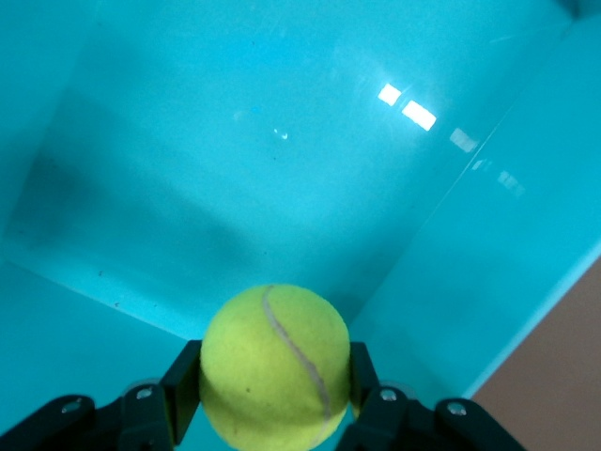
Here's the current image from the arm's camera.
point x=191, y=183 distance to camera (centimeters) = 21.5
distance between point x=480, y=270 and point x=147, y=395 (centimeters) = 15.1
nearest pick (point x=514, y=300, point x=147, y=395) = point x=147, y=395
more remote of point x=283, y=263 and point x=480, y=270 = point x=283, y=263
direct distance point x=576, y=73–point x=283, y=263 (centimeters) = 19.0
